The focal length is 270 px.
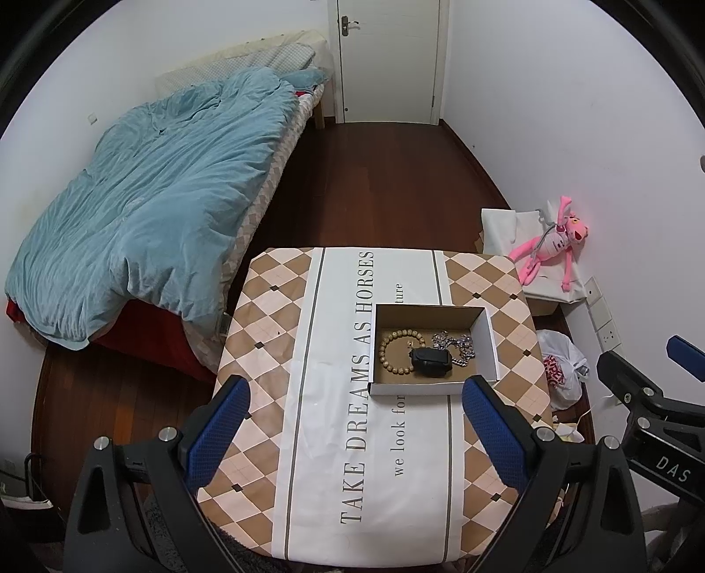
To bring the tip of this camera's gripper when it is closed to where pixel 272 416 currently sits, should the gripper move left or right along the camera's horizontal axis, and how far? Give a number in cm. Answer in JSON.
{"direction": "left", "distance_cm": 12.4}

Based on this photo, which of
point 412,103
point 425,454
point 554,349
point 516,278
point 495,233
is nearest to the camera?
point 425,454

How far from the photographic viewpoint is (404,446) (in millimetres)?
344

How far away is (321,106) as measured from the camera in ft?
6.08

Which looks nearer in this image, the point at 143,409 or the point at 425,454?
the point at 425,454

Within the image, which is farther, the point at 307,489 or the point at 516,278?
the point at 516,278

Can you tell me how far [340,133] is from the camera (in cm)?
194.1

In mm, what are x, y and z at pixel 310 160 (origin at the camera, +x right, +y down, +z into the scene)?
(-293, -954, 1663)

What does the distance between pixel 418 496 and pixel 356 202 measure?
1.34m

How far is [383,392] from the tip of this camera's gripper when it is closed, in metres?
0.26

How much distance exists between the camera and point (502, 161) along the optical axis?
1.20 metres

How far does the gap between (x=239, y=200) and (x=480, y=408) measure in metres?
0.64

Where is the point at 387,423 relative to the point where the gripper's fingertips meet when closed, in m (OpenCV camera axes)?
(0.050, 0.146, 0.235)

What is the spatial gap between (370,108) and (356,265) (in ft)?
7.14

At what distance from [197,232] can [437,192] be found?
1.35 metres

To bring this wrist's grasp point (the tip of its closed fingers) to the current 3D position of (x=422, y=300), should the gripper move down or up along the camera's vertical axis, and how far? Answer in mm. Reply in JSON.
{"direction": "up", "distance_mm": 34}

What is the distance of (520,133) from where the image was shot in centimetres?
95.2

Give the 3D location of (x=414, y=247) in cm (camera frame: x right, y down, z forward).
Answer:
(27.5, -23.9, 118.4)

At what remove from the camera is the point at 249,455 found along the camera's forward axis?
33.6 centimetres

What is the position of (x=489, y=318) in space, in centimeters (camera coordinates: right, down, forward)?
(20.6, 2.8, 37.4)

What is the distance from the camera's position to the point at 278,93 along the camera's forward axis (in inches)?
39.85

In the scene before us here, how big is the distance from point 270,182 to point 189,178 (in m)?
0.30

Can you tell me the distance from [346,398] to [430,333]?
6.93 inches

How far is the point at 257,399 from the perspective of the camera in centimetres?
38.7

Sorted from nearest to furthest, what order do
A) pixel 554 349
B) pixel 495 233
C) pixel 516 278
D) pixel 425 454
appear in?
pixel 425 454
pixel 516 278
pixel 554 349
pixel 495 233

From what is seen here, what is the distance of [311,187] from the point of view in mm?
1465

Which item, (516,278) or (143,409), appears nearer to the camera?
(516,278)
